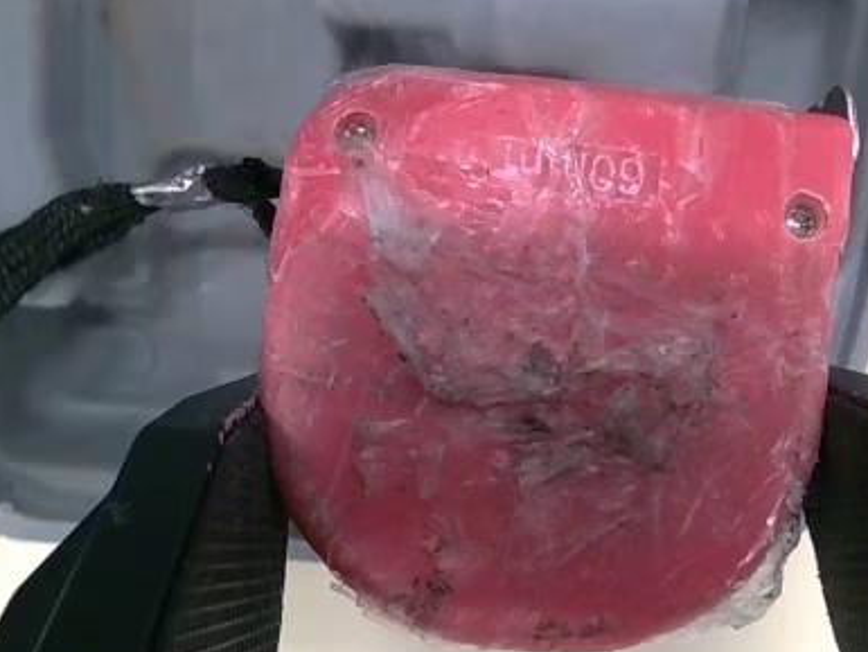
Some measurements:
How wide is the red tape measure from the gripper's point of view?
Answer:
approx. 5.5 centimeters
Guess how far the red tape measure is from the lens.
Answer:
approx. 8.4 centimeters
